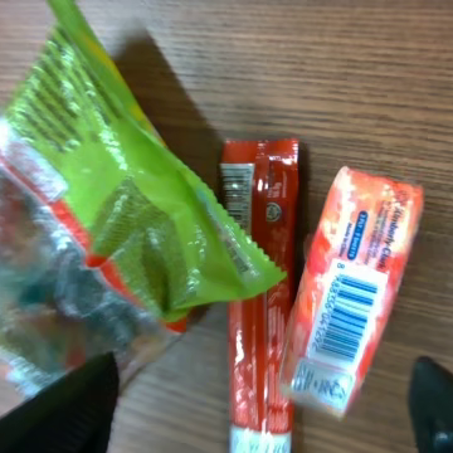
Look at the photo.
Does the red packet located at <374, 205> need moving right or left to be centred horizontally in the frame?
left
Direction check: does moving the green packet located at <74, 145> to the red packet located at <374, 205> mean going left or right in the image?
right
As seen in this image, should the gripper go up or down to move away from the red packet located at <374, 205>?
down
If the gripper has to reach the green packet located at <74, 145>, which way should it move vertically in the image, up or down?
up
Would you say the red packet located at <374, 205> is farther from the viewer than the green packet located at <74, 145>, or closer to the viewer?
closer
